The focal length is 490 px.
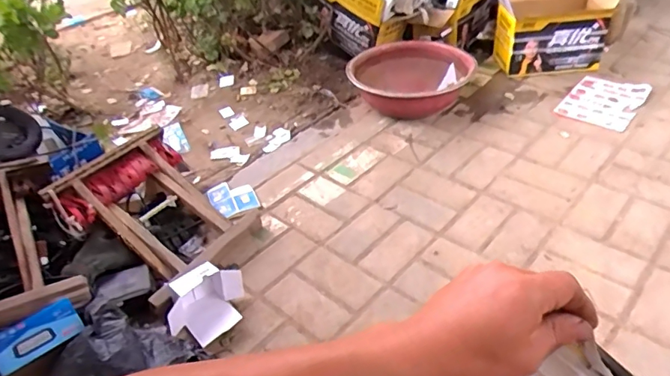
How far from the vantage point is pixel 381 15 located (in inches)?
66.31

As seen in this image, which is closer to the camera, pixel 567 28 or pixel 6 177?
pixel 6 177

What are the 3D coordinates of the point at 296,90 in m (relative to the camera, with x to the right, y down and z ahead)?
(-0.141, -0.357, 1.775)

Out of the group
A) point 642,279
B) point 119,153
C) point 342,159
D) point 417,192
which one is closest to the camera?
point 642,279

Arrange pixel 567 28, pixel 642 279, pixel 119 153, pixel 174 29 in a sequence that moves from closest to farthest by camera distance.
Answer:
pixel 642 279 < pixel 119 153 < pixel 567 28 < pixel 174 29

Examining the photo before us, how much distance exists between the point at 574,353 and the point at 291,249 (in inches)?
33.19

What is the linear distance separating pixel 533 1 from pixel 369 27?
573 millimetres

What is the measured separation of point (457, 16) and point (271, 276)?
1139 mm

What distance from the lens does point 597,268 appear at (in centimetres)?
101.7

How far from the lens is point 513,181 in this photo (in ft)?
4.108

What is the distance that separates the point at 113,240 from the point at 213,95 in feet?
2.901

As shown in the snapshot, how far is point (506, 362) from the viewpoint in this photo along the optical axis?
29.2 centimetres

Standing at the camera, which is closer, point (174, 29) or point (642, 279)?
point (642, 279)

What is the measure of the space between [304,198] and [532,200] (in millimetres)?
570

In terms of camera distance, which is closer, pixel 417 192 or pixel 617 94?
pixel 417 192

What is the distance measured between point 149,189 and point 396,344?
3.279 ft

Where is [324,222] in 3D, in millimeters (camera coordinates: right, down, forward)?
(-27, 86, 1200)

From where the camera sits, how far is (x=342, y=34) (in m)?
1.873

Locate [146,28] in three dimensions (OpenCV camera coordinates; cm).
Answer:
(-94.5, -79.8, 243.8)

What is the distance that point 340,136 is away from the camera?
4.960 feet

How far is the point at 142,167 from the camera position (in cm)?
118.0

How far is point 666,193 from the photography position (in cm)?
116.9

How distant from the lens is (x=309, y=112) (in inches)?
65.35
